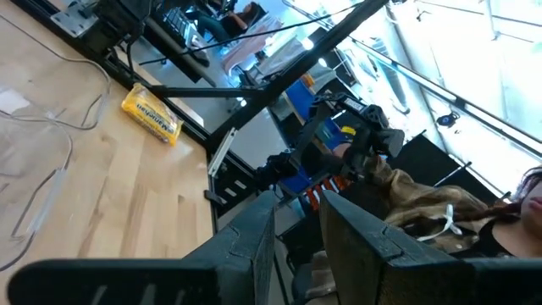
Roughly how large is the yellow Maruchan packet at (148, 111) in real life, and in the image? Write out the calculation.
Real span ≈ 13.5 cm
Opposite edges: (128, 94), (177, 135)
Span in the image = √((177 - 128)² + (135 - 94)²) = 64 px
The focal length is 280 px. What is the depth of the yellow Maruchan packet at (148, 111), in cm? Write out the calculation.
Distance from the camera = focal length × real span / span in the image = 280 × 13.5 / 64 = 59.1 cm
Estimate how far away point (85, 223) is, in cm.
34.9
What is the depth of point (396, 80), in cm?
510.9
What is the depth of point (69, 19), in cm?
58.2
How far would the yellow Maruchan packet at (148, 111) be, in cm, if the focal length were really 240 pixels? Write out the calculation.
Distance from the camera = focal length × real span / span in the image = 240 × 13.5 / 64 = 50.6 cm
